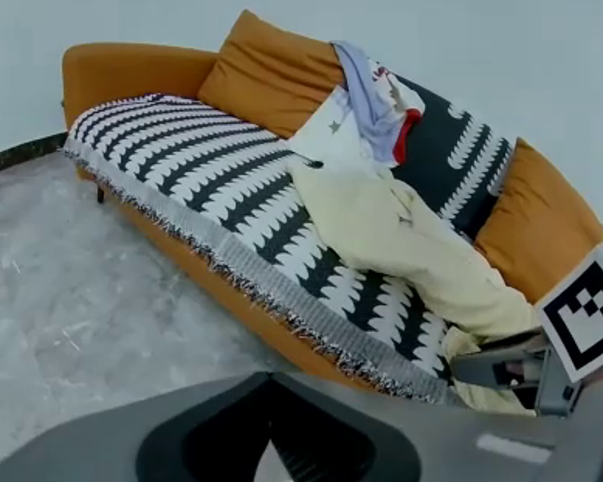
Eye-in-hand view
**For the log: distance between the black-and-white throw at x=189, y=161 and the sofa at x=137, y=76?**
18.0 inches

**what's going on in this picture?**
a gripper is at a couch with orange cushions and a black-and-white patterned cover, with some clothes lying on it.

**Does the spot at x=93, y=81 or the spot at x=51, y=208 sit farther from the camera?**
The spot at x=51, y=208

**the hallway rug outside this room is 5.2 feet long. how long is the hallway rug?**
5.2 feet

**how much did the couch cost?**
can't tell from the photo

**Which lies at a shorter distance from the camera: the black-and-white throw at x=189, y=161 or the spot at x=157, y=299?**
The black-and-white throw at x=189, y=161

